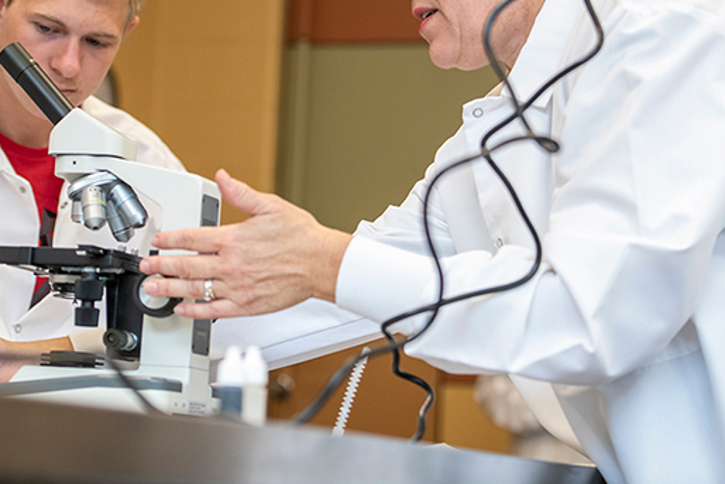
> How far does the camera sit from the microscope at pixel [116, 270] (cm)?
135 centimeters.
